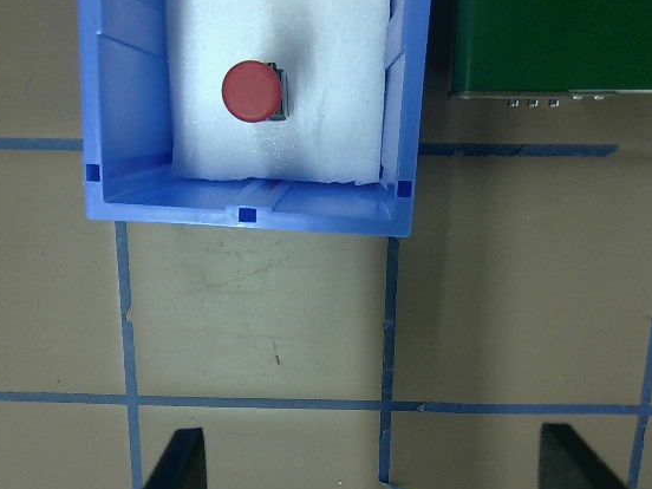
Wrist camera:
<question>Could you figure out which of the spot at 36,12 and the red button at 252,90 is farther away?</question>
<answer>The spot at 36,12.</answer>
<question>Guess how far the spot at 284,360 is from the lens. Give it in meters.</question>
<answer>0.505 m.</answer>
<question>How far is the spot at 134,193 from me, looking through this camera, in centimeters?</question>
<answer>36.7 cm.</answer>
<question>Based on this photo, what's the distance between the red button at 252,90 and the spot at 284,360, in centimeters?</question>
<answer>26.0 cm.</answer>
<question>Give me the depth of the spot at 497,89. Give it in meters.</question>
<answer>0.374 m.</answer>
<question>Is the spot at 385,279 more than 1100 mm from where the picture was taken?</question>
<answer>No.</answer>
